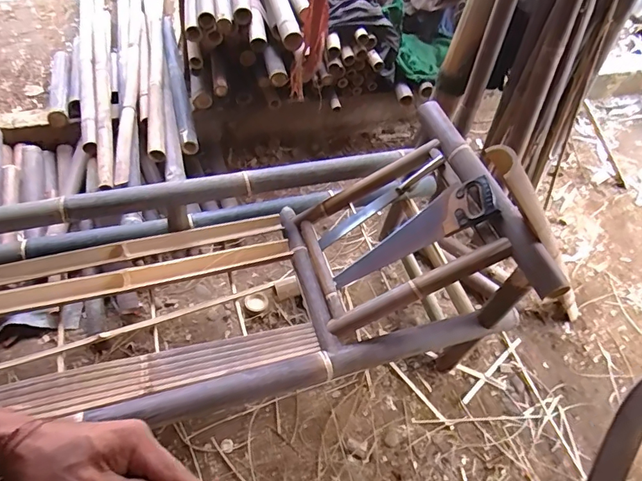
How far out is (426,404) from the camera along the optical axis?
142.3 centimetres

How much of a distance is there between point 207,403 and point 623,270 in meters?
1.68

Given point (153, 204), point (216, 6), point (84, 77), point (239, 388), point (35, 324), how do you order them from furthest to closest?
1. point (84, 77)
2. point (216, 6)
3. point (35, 324)
4. point (153, 204)
5. point (239, 388)

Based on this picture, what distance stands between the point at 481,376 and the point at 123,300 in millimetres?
1178

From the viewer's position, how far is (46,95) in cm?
165.5

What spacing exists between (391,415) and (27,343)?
3.697 feet

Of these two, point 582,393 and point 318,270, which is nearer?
point 318,270

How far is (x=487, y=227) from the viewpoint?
1134 mm

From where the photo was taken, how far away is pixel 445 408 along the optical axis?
4.676ft

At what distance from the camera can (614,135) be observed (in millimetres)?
2340

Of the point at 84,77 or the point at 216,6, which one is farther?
the point at 84,77

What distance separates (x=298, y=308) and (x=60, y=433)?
4.152 feet

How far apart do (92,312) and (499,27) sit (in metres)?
1.49

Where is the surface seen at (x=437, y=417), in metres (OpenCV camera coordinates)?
(0.348, 0.534, 1.396)

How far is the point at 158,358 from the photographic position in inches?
42.03

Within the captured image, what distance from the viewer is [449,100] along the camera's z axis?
1748mm

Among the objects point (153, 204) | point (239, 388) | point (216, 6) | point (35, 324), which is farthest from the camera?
point (216, 6)

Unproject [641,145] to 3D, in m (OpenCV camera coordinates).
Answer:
(1.610, -0.481, 2.338)

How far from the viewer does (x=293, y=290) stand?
5.127 ft

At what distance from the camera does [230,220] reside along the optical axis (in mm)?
1347

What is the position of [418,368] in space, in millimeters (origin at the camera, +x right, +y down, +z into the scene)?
(312, 412, 1484)

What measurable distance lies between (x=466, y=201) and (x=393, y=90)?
0.95 m
